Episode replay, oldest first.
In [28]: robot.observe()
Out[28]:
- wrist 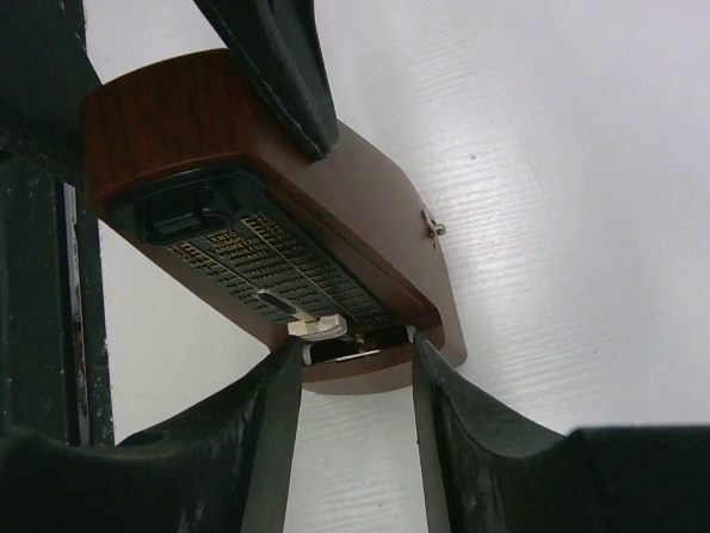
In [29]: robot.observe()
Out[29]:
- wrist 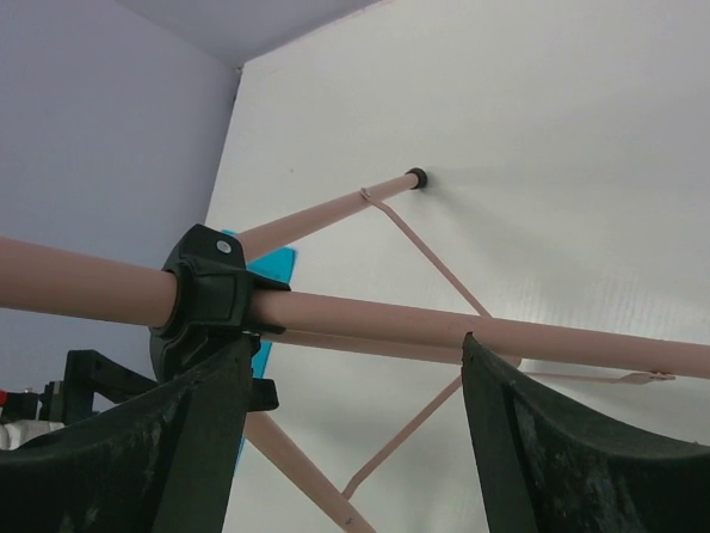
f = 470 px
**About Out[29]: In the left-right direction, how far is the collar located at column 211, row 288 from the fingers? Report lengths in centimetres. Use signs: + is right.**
-4.7

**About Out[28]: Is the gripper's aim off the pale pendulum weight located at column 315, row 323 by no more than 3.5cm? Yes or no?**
yes

